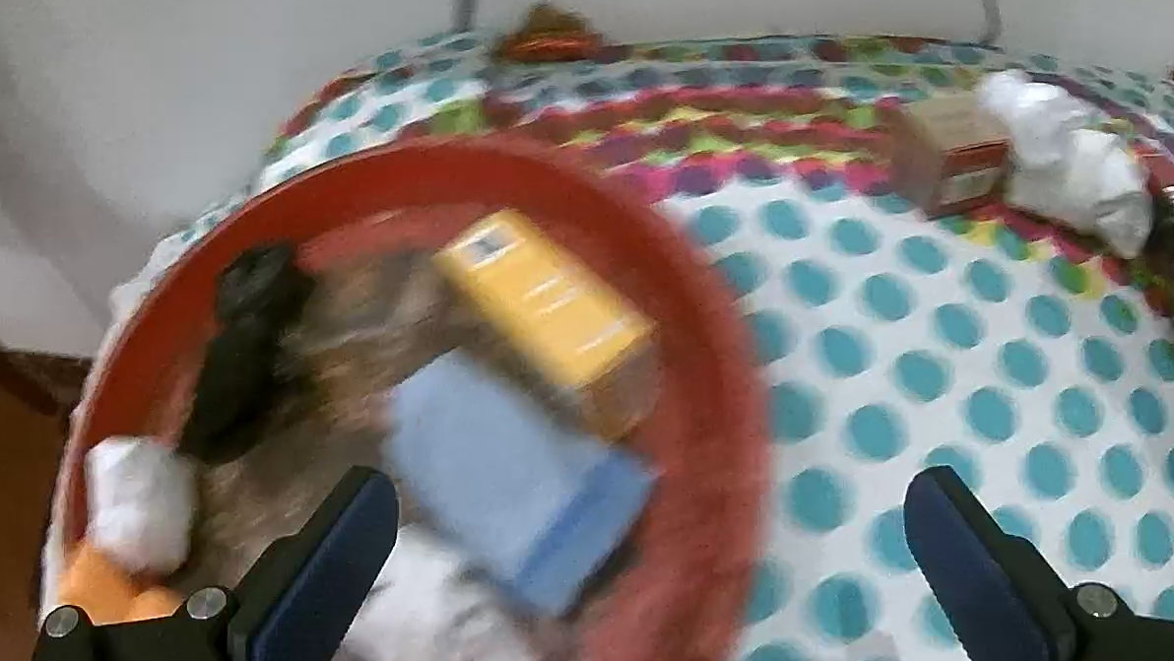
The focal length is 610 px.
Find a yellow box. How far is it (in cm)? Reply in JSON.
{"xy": [547, 318], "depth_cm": 19.9}
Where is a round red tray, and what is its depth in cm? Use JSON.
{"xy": [734, 318], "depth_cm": 20.9}
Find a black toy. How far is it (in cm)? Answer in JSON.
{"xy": [246, 338], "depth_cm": 23.3}
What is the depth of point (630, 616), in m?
0.184
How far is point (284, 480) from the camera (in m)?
0.221
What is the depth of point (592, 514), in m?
0.179
